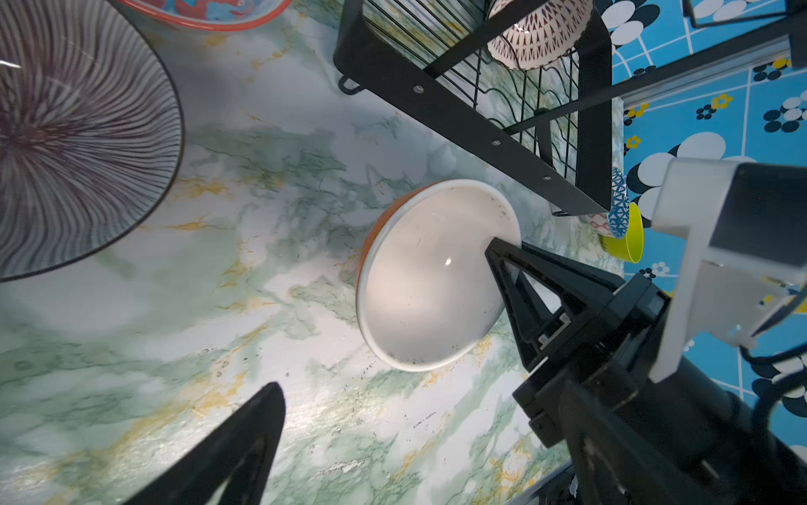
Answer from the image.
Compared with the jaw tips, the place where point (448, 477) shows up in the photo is lower.
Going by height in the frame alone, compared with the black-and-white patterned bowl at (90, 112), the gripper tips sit lower.
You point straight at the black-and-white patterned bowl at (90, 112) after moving 6 inches left and 3 inches up.
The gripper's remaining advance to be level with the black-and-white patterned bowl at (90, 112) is 3 inches.
